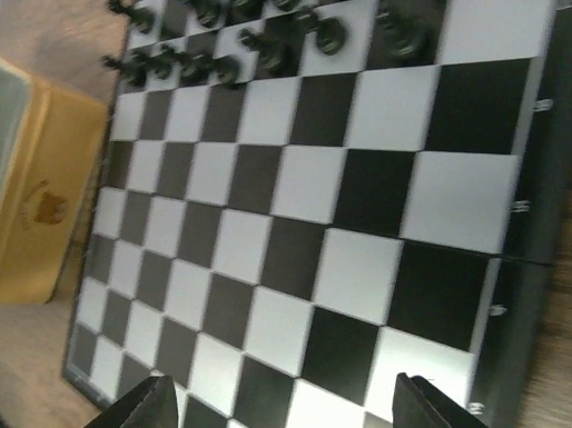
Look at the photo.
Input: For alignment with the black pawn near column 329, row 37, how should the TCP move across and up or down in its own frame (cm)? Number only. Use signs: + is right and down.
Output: [1.8, -7.4]
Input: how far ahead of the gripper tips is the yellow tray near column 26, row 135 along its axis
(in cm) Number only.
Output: 23.1
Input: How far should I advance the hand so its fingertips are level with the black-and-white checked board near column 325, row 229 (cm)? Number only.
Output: 9.3
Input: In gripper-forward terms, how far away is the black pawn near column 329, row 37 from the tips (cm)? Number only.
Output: 12.7
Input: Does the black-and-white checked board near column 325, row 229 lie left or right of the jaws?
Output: right
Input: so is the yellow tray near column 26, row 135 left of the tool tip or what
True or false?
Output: true
